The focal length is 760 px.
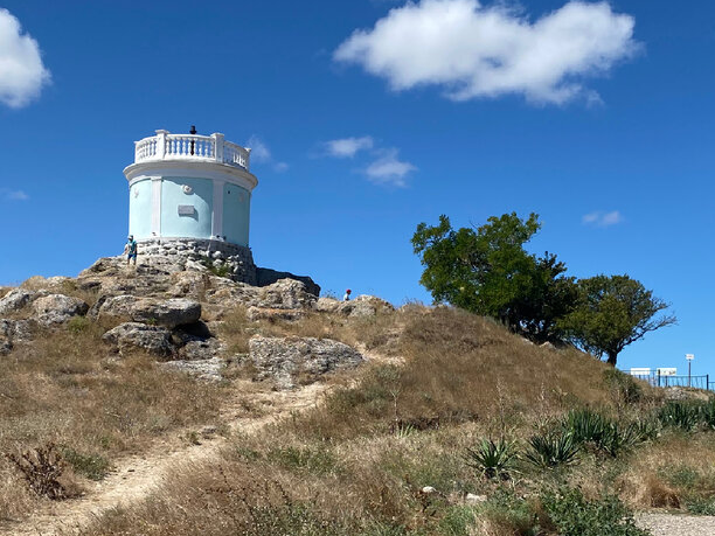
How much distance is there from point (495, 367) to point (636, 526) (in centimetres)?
1186

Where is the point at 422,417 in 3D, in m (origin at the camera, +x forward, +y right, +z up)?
(16.38, 1.44, -3.33)

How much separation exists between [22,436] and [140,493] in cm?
305

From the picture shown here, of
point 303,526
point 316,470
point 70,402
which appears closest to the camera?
point 303,526

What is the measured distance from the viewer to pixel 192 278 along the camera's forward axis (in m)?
28.4

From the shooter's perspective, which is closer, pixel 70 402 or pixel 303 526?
pixel 303 526

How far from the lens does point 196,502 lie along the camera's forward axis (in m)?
7.73

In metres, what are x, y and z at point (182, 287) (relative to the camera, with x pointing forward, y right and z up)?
(27.77, -6.18, -0.82)

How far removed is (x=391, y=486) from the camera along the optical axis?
9.21 metres

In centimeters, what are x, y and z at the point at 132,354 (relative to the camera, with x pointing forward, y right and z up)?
(2071, -598, -239)

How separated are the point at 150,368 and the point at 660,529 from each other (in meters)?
14.2

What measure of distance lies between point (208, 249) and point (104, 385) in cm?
1522

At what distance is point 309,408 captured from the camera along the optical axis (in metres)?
17.2

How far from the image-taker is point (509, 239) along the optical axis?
40.4 metres

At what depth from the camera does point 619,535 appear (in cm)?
827

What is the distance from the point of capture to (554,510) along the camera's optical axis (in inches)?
351

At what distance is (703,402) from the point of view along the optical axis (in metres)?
18.3

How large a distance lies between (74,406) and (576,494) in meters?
10.2

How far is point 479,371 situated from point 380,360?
10.6 feet

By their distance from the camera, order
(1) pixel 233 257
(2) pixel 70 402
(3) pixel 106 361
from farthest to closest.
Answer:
(1) pixel 233 257
(3) pixel 106 361
(2) pixel 70 402

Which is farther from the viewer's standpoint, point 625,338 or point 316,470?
point 625,338

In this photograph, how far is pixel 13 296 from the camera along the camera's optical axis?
24097 mm

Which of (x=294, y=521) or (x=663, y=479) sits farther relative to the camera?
(x=663, y=479)
